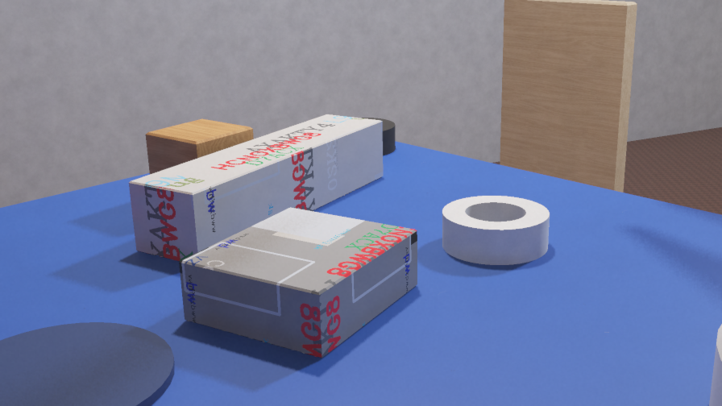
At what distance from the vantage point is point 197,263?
1.198 ft

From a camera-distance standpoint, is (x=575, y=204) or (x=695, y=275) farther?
(x=575, y=204)

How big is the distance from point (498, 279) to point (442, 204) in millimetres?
119

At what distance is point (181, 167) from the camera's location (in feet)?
1.542

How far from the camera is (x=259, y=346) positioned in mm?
353

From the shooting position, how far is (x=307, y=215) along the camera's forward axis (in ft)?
1.382

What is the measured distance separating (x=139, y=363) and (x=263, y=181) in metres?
0.160

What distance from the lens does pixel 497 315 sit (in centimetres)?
37.5

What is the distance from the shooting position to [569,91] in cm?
161.4

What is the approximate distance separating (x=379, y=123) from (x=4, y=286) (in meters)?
0.259

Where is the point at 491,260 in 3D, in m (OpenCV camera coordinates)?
(0.066, 0.029, 0.429)

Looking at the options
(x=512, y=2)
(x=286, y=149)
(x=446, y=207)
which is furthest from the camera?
(x=512, y=2)

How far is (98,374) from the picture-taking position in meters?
0.326

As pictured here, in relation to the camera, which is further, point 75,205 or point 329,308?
point 75,205

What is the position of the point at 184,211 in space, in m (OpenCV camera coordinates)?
(-0.090, 0.004, 0.431)

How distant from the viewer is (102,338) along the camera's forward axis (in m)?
0.354

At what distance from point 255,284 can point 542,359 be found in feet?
0.392
